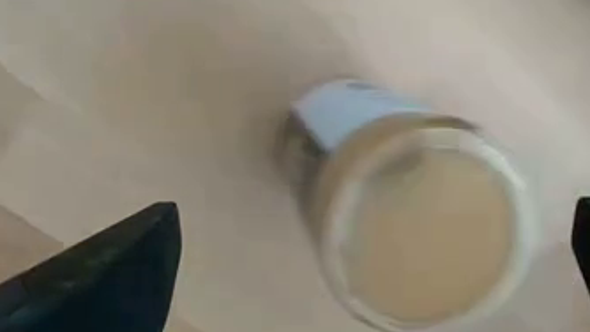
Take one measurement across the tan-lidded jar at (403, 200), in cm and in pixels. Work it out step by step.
Physical size ≈ 5.4 cm
Edge pixels: (314, 233), (510, 162)
Size in the image = √((510 - 314)² + (233 - 162)²) = 208 px
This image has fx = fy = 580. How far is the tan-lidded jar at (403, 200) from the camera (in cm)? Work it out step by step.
Distance = focal length × physical size / size in the image = 580 × 5.4 / 208 = 15.1 cm
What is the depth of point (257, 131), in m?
0.249
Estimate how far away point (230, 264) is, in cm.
26.1
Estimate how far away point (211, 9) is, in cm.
23.6
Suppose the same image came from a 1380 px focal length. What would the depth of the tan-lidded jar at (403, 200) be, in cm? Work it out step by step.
Distance = focal length × physical size / size in the image = 1380 × 5.4 / 208 = 35.8 cm
